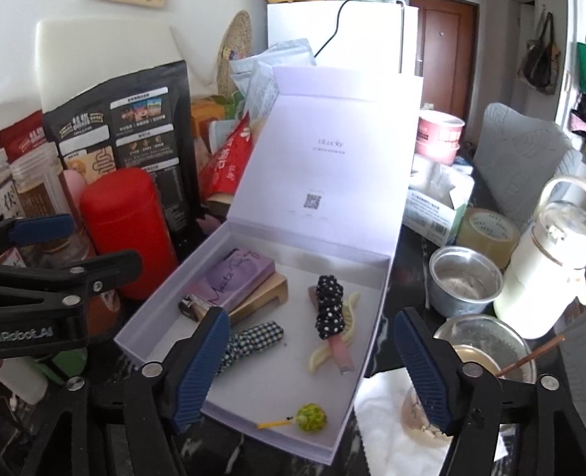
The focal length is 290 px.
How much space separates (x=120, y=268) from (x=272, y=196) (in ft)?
0.858

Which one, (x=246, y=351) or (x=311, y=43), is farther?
(x=311, y=43)

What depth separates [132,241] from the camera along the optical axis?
0.297 m

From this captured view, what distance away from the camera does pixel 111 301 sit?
0.298 m

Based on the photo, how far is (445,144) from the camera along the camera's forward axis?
15.85 inches

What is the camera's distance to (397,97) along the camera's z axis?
358 mm

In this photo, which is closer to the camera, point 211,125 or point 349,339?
point 349,339

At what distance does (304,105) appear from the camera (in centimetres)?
41.0

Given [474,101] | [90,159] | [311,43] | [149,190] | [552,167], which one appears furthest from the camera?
[474,101]

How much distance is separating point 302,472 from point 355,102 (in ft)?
1.498

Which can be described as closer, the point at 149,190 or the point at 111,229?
the point at 111,229

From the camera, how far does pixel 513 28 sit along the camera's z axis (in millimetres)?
1596

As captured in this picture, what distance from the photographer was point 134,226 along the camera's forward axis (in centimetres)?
29.2

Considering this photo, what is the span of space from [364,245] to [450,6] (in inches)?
153.86

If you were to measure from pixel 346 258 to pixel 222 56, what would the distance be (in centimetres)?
48.8

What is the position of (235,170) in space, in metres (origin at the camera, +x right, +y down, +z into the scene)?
(-0.085, -0.099, 0.412)

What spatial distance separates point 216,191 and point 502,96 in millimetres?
3096

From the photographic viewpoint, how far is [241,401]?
0.794 ft

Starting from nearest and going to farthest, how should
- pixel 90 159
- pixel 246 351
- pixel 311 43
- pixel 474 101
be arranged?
1. pixel 246 351
2. pixel 90 159
3. pixel 311 43
4. pixel 474 101

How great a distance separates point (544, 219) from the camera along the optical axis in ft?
0.699

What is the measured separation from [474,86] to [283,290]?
3735 mm

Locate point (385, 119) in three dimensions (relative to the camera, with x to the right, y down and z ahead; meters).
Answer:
(0.128, -0.167, 0.367)

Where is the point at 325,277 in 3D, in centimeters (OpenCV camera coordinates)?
(3.6, 4.5, 32.1)
